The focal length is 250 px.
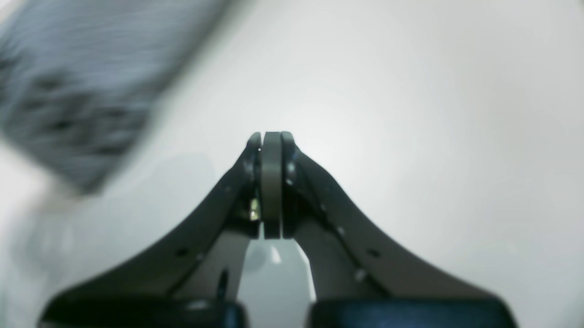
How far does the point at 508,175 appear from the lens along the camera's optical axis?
0.611 ft

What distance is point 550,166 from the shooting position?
18.8 centimetres

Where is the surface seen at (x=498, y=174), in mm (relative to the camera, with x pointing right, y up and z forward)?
(154, -8, 186)

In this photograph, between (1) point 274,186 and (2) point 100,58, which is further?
(2) point 100,58

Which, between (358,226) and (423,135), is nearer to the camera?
(358,226)

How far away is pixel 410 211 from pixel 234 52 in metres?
0.176

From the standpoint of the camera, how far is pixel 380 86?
19.0 cm

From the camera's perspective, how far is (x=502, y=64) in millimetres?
196

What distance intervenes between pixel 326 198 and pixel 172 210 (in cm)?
13.8

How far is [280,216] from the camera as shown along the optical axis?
94 mm

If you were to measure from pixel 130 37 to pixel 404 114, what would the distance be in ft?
0.697

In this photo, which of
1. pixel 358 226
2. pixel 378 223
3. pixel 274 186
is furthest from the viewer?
pixel 378 223

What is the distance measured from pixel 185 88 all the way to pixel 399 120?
161 millimetres

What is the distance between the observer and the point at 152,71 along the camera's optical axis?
0.182 m

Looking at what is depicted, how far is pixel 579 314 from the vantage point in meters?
0.176

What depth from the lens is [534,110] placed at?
19.3 centimetres

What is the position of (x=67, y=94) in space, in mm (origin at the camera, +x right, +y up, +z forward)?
(-160, 50, 176)

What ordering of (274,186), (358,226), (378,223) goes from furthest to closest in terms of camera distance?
(378,223), (274,186), (358,226)

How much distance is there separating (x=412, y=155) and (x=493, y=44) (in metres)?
0.115

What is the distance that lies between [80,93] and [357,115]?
0.656 ft

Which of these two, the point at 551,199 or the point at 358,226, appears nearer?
the point at 358,226

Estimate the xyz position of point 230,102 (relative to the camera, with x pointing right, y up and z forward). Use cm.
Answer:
(-4.6, 4.6, 18.5)

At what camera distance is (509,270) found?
0.584 feet
